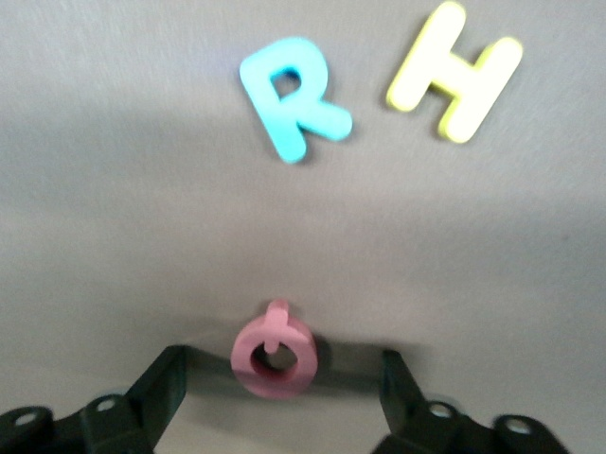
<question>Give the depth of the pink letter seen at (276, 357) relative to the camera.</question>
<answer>14.3cm, roughly.</answer>
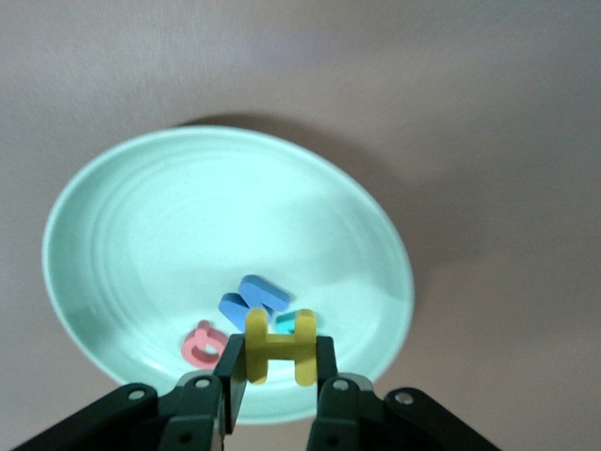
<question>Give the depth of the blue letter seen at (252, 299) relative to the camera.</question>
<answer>21.4cm, roughly.</answer>
